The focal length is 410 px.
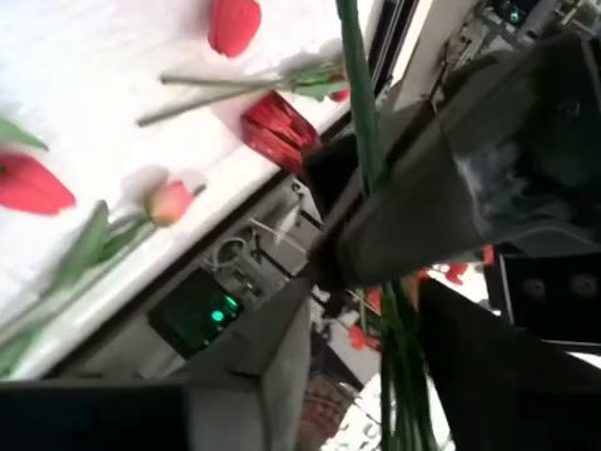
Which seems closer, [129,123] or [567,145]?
[567,145]

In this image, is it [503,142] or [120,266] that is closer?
[503,142]

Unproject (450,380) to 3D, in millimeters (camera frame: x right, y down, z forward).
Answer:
(31, 32, 80)

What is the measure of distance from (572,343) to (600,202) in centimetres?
7.2

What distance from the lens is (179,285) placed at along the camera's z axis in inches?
22.13

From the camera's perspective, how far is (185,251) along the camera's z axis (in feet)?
1.76

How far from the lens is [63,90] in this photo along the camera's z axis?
25.8 centimetres

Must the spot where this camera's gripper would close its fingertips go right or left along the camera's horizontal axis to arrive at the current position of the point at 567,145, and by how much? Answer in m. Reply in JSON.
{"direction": "right", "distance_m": 0.052}

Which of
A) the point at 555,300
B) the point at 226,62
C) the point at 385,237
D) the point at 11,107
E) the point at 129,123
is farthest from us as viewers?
the point at 226,62

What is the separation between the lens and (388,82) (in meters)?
0.69

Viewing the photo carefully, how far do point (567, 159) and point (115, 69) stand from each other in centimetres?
27.5

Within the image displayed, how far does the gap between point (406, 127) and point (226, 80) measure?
285 mm

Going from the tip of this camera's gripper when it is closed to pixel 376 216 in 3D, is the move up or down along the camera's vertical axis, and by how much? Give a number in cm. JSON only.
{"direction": "up", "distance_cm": 2.1}

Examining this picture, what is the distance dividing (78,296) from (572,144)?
431 mm

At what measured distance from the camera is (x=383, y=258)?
0.314 feet

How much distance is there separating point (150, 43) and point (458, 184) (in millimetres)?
260

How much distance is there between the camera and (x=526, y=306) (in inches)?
6.23

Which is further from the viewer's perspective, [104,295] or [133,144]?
[104,295]

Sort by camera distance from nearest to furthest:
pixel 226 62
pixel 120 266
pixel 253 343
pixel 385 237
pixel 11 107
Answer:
1. pixel 253 343
2. pixel 385 237
3. pixel 11 107
4. pixel 226 62
5. pixel 120 266

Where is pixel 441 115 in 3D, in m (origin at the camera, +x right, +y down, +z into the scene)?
(0.038, -0.029, 0.106)

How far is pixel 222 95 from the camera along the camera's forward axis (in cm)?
38.8

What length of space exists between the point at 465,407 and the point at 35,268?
360mm

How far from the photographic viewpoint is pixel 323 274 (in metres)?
0.10

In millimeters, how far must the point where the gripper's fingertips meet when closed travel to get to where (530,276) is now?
89

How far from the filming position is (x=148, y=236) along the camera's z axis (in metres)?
0.44

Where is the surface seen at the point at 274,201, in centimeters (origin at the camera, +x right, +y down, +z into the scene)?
(-3.8, -3.8, 63.6)

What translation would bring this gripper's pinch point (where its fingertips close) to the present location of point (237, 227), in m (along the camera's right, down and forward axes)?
(-0.108, -0.016, 0.489)
